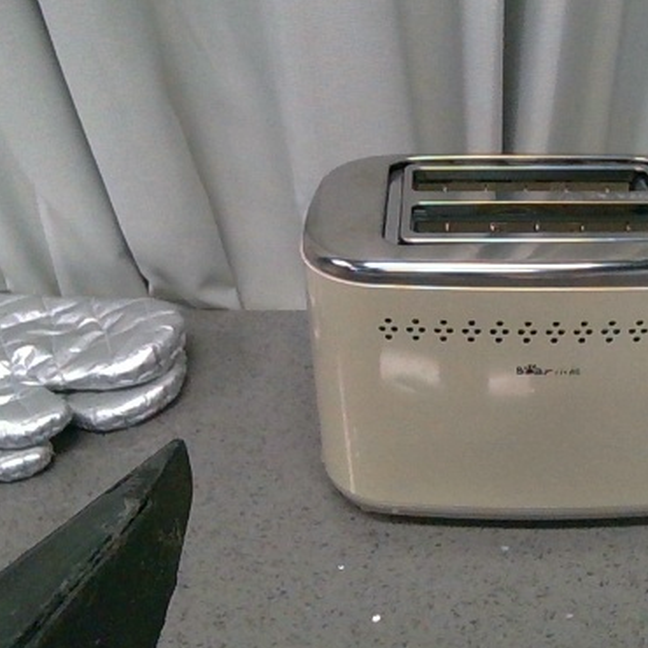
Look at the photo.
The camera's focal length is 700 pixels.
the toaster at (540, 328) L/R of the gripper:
right
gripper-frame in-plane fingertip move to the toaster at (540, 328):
right 5.5cm and down 10.9cm
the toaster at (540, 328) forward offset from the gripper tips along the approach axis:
20.9cm
